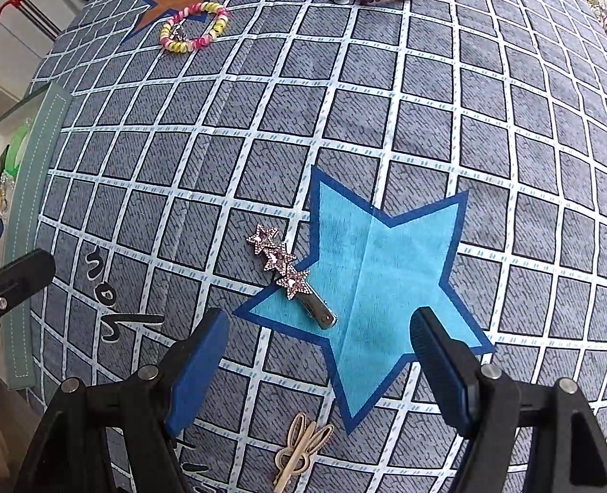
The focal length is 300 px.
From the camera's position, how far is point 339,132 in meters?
0.158

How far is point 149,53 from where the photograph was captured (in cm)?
19.6

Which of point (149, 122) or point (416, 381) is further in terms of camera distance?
point (149, 122)

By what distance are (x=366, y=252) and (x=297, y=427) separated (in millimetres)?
101

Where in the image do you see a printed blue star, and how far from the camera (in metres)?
[388,269], 0.143 metres

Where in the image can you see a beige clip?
(300, 449)

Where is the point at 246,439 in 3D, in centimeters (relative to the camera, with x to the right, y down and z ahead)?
(-3.4, 10.9, 14.0)

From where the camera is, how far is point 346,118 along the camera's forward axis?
15.7cm

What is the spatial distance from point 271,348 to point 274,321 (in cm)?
1.5

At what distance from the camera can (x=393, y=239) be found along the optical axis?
145mm

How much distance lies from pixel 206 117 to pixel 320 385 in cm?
17.3

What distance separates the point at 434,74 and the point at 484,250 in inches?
4.62

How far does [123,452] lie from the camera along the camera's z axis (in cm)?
14.8

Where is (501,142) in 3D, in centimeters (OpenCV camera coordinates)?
(12.0, -6.3, 14.2)

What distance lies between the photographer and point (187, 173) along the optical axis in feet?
0.549

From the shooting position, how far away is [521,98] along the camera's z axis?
0.145 m

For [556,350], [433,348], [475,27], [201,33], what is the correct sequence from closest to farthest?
[433,348]
[556,350]
[475,27]
[201,33]

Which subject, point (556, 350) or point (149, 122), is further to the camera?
point (149, 122)

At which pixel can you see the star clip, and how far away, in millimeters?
(285, 270), 149 millimeters

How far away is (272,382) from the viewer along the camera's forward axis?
0.143 metres
